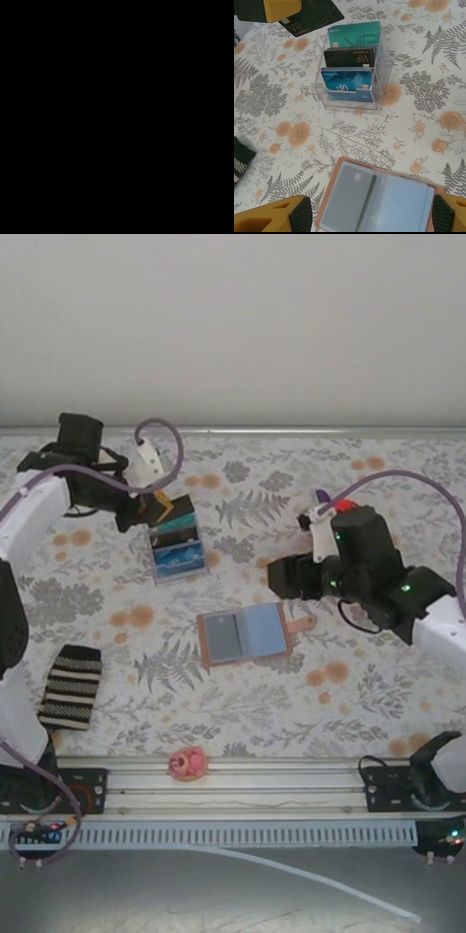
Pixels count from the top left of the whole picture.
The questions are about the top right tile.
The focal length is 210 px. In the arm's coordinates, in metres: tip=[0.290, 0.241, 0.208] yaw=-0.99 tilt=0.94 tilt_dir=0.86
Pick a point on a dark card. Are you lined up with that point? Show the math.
Dark card: at (309, 19)
Where the gripper would land if lowered vertically: (427, 216)
Gap right in the image ~ -0.093 m
Gap up in the image ~ 0.212 m
Image right, in the arm's axes = (cos(yaw), sin(yaw)) = (cos(-0.99), sin(-0.99)) = (0.549, -0.836)
Image up, in the arm's axes = (-sin(yaw), cos(yaw)) = (0.836, 0.549)
Move = gap right * image right + gap up * image up = -0.093 * (0.549, -0.836) + 0.212 * (0.836, 0.549) = (0.126, 0.194) m
Target = tip + move = (0.290, 0.241) + (0.126, 0.194) = (0.416, 0.435) m
Length of the move = sqrt(0.126**2 + 0.194**2) = 0.231 m
Lined up (within 0.02 m)? 0.231 >= 0.02, so no
